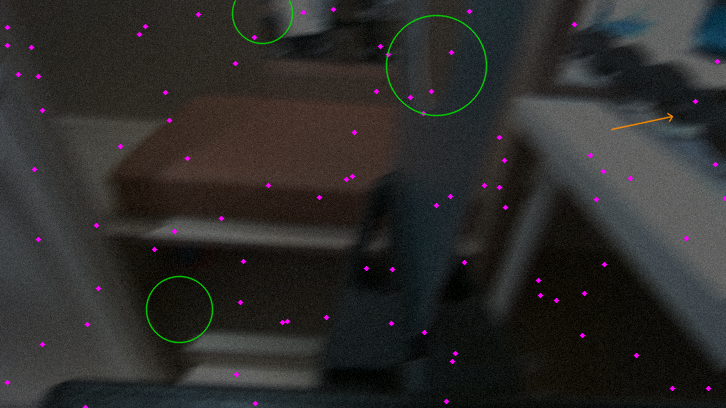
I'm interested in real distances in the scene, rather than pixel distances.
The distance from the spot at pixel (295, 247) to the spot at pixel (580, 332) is 34.8 inches.
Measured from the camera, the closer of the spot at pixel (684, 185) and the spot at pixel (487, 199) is the spot at pixel (684, 185).
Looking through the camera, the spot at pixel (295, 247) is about 25.2 inches away.
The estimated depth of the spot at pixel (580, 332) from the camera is 40.4 inches.
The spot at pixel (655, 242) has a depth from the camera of 10.0 inches.
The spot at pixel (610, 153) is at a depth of 14.0 inches.
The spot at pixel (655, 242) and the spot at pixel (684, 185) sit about 4.1 inches from each other.
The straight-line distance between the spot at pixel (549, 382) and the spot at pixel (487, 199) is 24.2 inches.
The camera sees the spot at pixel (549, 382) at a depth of 36.0 inches.
